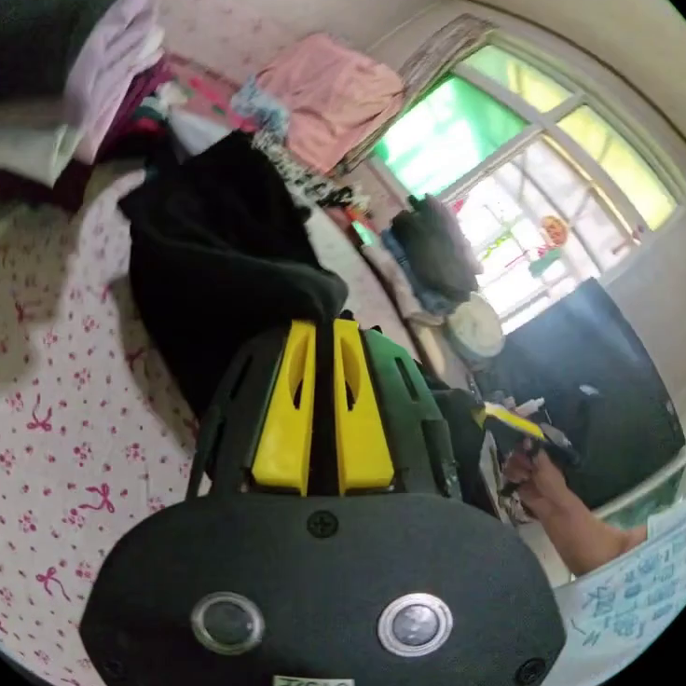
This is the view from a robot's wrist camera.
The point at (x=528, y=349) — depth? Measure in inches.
43.3 in.

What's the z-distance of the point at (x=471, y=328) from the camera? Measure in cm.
114.6 cm.

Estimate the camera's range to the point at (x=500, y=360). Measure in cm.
114.4 cm.

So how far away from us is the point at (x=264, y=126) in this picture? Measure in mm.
1147 mm.

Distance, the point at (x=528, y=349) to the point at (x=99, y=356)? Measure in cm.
146.7 cm.

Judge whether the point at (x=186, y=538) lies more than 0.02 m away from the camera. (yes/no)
Yes.

